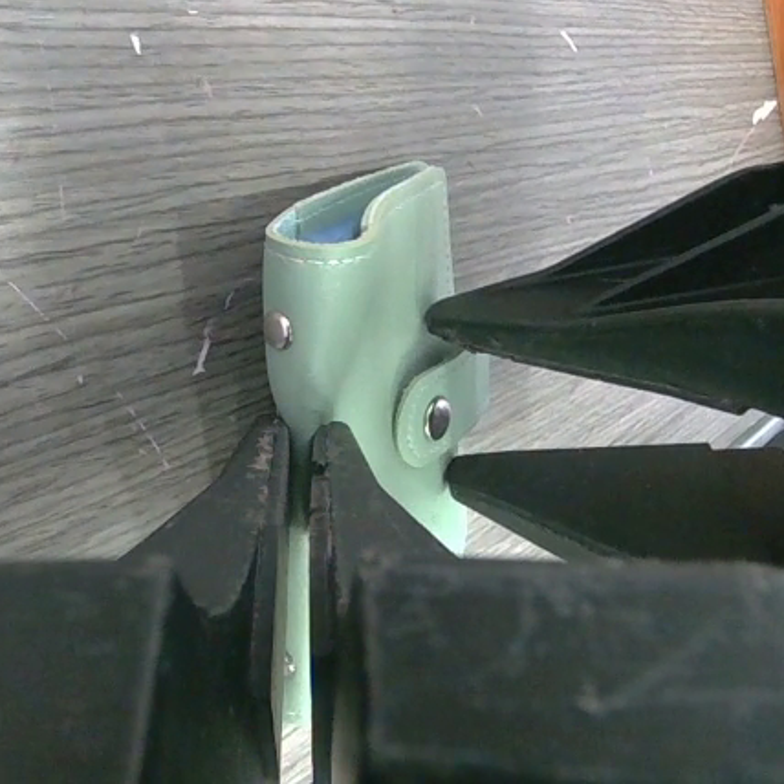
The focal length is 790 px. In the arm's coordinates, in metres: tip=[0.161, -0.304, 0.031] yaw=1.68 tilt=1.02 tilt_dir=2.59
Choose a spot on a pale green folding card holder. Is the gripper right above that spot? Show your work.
Pale green folding card holder: pixel (358, 253)
Going straight down, the gripper lands at: (235, 429)
Error right in the picture ≈ 0.002 m
Error up in the picture ≈ 0.036 m
Picture right, in the arm's axes = (cos(yaw), sin(yaw)) = (cos(1.68), sin(1.68)) = (-0.109, 0.994)
Picture up, in the arm's axes = (-sin(yaw), cos(yaw)) = (-0.994, -0.109)
Move = error right × picture right + error up × picture up = 0.002 × (-0.109, 0.994) + 0.036 × (-0.994, -0.109) = (-0.036, -0.002) m
Goal = tip + move = (0.161, -0.304) + (-0.036, -0.002) = (0.125, -0.306) m
Length of the move = √((-0.036)² + (-0.002)²) = 0.036 m
Lined up (within 0.02 m)? 0.036 ≥ 0.02, so no
